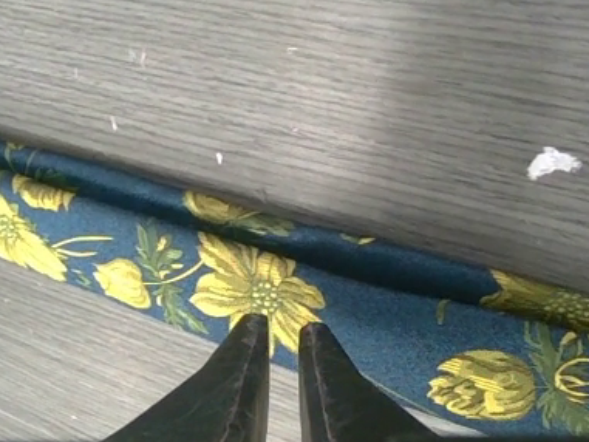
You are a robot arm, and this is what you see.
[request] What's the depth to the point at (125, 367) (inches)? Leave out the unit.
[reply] 9.1
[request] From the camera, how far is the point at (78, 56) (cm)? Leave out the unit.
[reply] 18.6
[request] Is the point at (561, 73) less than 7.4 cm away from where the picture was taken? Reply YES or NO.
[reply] NO.
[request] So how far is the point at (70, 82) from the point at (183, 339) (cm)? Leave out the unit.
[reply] 8.4
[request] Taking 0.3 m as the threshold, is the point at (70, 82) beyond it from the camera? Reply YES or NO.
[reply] NO.
